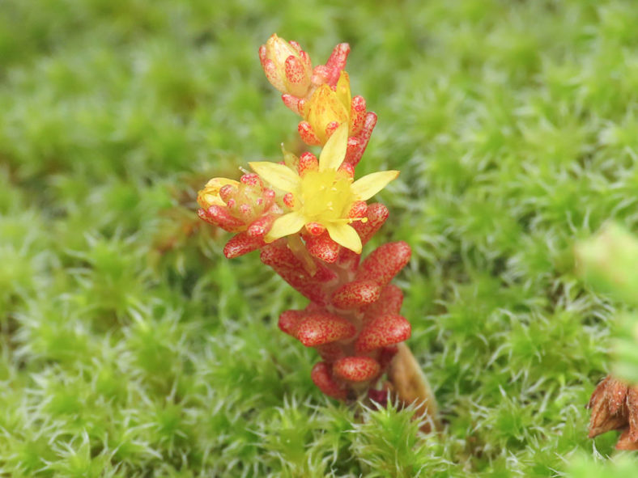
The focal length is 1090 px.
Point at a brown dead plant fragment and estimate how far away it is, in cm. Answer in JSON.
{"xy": [413, 387], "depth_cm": 12.6}
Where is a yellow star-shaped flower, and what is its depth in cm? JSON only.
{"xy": [323, 192], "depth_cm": 11.0}
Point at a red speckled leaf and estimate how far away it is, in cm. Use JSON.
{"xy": [383, 333], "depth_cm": 11.5}
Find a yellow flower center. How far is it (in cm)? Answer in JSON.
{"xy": [325, 196], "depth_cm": 11.0}
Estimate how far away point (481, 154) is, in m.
0.149
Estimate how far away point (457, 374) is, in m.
0.133
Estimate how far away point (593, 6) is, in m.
0.167
